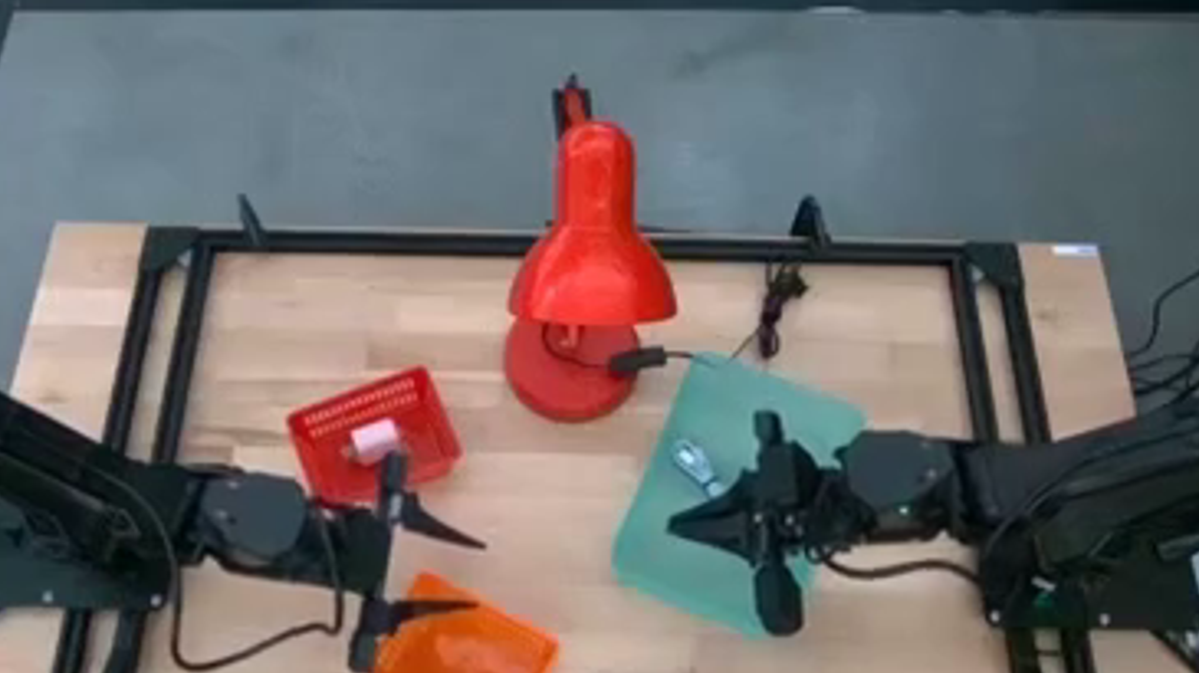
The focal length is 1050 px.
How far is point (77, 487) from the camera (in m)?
0.768
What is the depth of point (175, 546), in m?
0.810
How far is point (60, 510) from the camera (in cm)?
88.7
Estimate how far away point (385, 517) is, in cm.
87.3
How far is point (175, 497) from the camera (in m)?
0.816
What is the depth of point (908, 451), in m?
0.754
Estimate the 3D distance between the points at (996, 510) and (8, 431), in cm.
72.1
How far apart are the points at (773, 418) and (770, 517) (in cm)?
8.9
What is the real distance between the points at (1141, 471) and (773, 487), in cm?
25.5
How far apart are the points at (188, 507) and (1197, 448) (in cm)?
73.6
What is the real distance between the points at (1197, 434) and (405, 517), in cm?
58.8
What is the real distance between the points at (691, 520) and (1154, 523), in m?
0.380
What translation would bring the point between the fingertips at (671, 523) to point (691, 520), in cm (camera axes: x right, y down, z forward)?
1.5, -0.4, -1.4
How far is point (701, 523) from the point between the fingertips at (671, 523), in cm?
3.0
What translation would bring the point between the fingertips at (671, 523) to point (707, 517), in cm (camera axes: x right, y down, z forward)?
3.0, -0.6, -0.8
